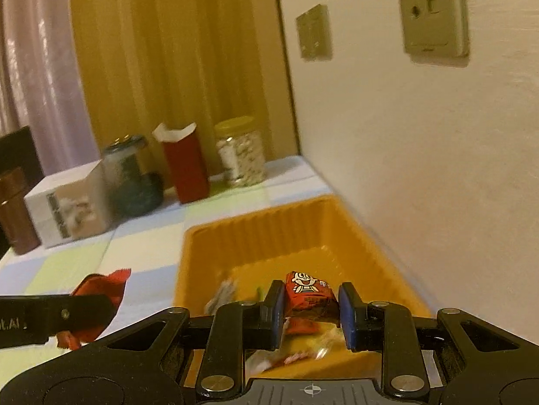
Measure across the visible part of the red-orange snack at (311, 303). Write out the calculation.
True size ~ 1.8 cm
Edge pixels: (309, 319), (315, 278)
Size in the image = sqrt((315 - 309)**2 + (319 - 278)**2) = 41 px
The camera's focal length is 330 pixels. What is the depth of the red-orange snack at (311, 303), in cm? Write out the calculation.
Depth = focal length * true size / size in the image = 330 * 1.8 / 41 = 14.5 cm
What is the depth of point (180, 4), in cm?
59.4
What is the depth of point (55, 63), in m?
1.121
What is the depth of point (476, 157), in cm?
22.7
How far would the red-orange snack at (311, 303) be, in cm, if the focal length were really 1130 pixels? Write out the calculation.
Depth = focal length * true size / size in the image = 1130 * 1.8 / 41 = 49.6 cm
